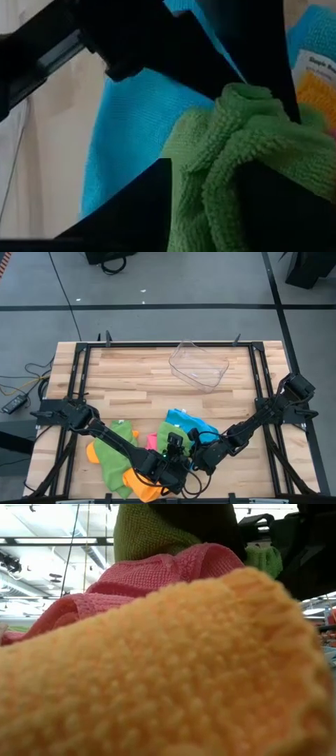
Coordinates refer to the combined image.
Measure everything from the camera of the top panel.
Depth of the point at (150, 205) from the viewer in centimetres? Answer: 7.3 centimeters
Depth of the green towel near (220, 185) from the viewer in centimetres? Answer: 10.1 centimeters
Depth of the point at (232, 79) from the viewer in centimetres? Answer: 11.5 centimeters
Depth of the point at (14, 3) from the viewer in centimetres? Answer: 44.2 centimeters
